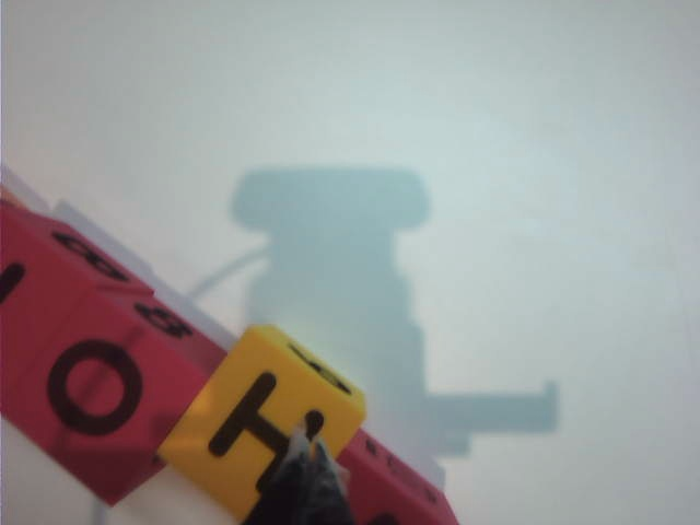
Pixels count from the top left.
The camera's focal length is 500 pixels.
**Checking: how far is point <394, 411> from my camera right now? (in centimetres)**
about 21.3 cm

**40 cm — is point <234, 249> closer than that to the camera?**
yep

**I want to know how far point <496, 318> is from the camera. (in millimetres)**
about 218 mm

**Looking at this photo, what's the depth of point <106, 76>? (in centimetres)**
about 23.1 cm

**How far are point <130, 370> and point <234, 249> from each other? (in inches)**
about 2.8 in

